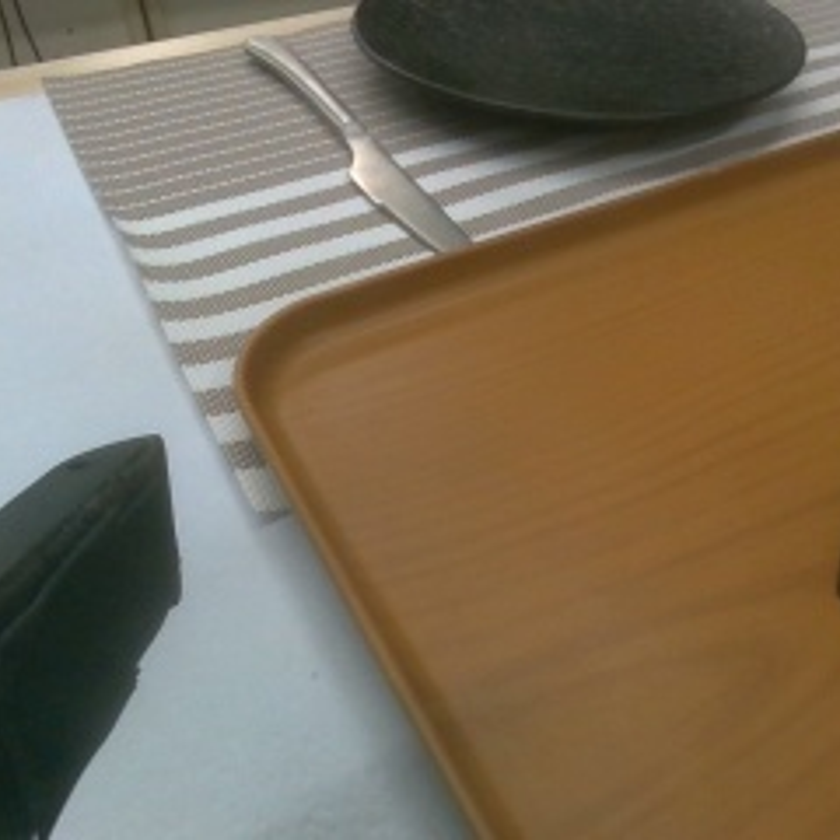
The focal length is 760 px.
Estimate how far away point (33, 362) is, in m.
0.22
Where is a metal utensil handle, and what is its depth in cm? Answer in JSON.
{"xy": [267, 47], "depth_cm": 37.3}
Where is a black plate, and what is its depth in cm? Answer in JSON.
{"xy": [572, 61], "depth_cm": 35.2}
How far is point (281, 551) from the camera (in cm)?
17.8
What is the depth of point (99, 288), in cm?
24.5
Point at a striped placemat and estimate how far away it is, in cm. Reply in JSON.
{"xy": [208, 155], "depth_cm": 30.9}
